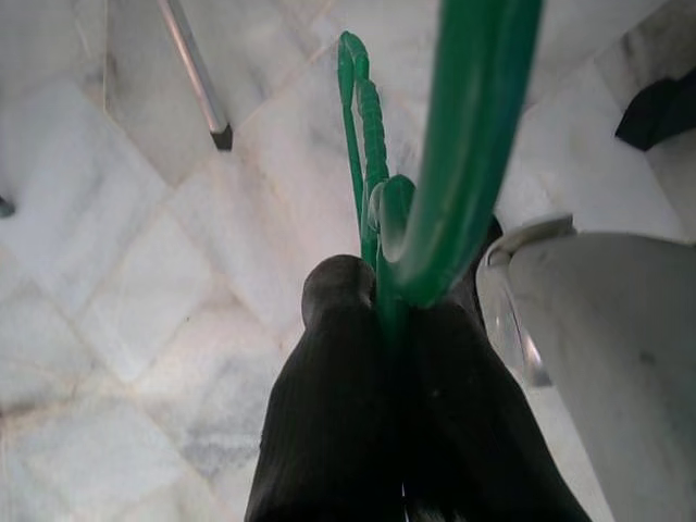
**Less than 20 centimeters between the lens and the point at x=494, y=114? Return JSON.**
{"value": true}

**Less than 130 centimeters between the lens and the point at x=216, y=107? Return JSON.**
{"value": true}

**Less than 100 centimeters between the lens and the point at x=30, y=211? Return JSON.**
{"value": true}

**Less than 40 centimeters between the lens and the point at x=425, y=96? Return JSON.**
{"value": false}

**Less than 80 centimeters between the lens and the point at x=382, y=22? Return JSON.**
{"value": true}

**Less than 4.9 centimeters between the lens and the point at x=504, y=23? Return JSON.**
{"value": false}

